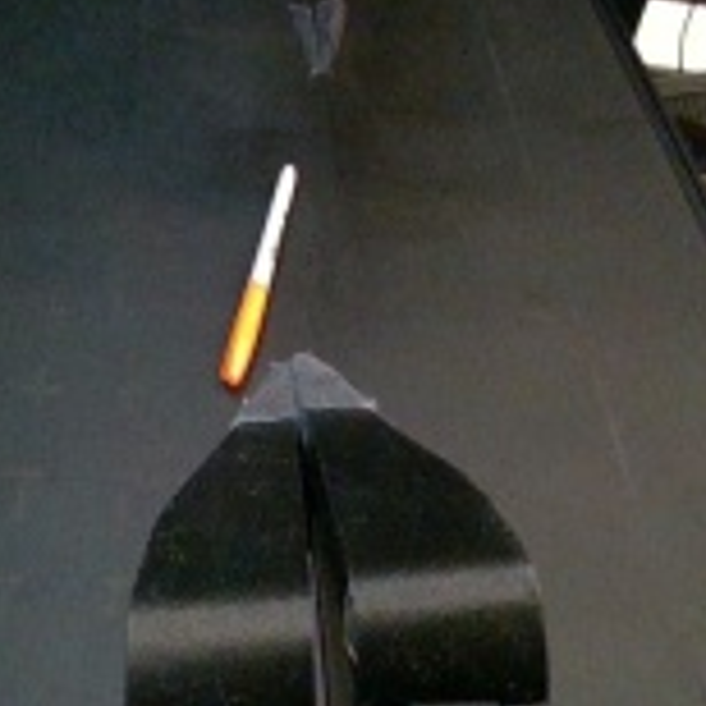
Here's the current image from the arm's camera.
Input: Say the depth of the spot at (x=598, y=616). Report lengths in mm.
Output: 360 millimetres, roughly.
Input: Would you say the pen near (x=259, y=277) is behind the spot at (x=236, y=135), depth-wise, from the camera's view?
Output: No.
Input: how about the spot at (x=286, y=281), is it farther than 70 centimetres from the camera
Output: No.
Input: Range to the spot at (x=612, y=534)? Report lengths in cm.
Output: The depth is 38.3 centimetres.
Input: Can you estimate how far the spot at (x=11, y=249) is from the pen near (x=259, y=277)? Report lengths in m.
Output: Roughly 0.150 metres.
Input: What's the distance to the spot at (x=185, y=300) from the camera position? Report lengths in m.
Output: 0.412 metres or so.
